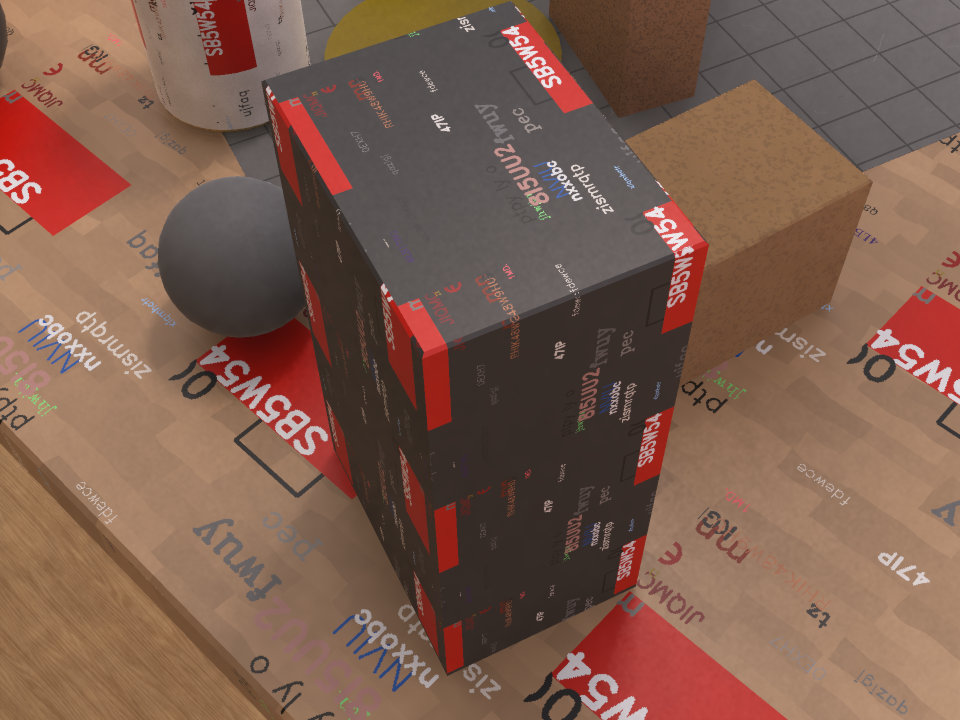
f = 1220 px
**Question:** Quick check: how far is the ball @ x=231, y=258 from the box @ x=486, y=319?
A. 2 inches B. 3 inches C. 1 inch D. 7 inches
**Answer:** D

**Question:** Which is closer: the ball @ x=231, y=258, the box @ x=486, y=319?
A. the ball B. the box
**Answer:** B

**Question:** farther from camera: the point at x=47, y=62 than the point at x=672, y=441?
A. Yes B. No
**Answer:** A

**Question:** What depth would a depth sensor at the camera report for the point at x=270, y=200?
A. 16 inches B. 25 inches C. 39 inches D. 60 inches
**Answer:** A

